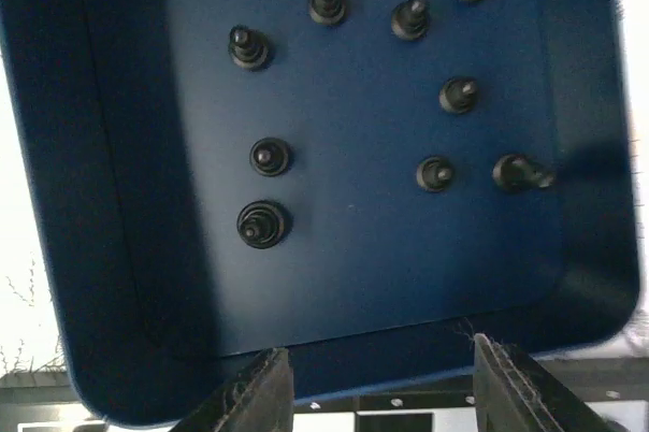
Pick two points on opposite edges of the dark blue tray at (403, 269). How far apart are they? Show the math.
Physical span ≈ 18.4 cm
Edges: (31, 189), (626, 130)
Apparent span = sqrt((626 - 31)^2 + (189 - 130)^2) = 598 px
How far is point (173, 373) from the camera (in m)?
0.177
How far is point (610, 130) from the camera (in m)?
0.159
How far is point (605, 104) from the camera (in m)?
0.161
